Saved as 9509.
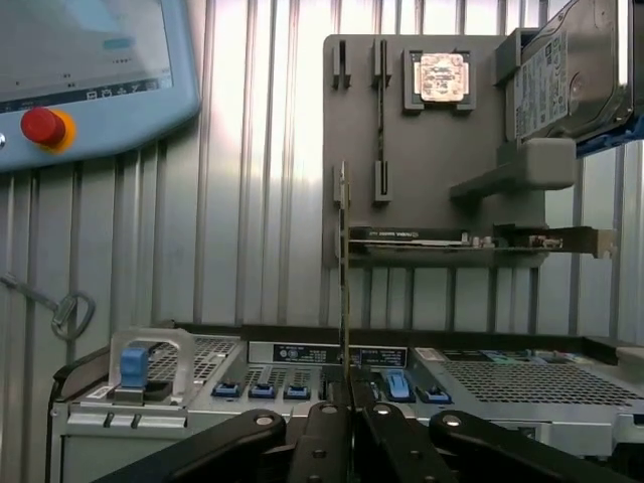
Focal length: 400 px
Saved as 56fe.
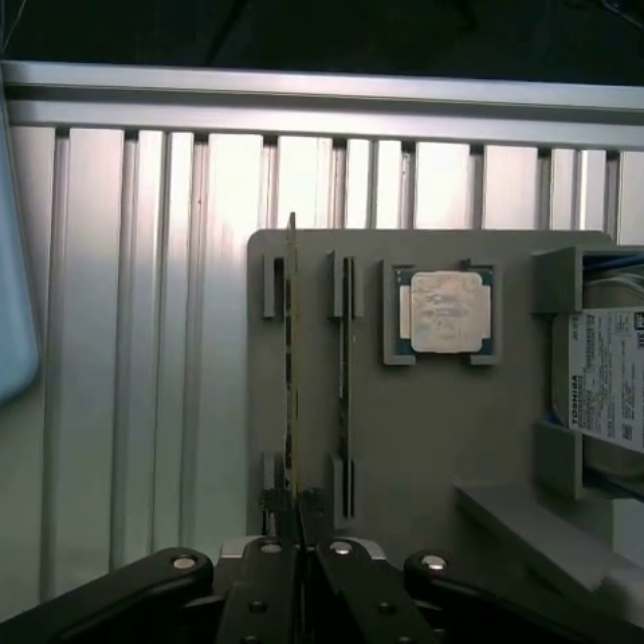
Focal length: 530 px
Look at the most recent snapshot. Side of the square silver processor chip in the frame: right.
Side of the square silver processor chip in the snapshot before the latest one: right.
